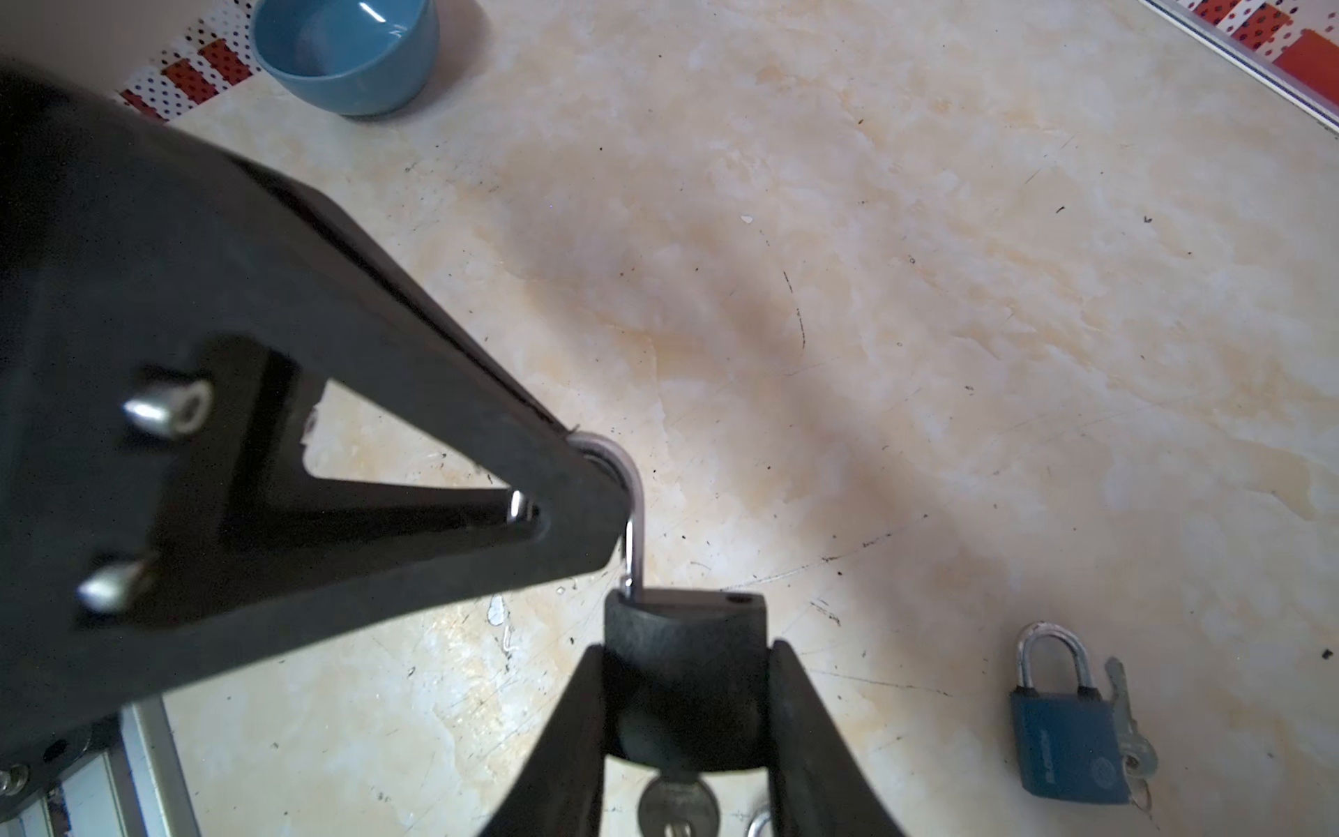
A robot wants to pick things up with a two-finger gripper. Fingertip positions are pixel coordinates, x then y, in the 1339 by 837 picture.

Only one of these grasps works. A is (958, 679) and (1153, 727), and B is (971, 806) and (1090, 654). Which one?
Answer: A

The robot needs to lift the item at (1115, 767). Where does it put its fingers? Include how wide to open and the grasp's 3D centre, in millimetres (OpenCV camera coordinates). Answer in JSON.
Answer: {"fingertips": [[984, 702], [1123, 718]], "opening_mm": 57, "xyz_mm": [164, 123, 204]}

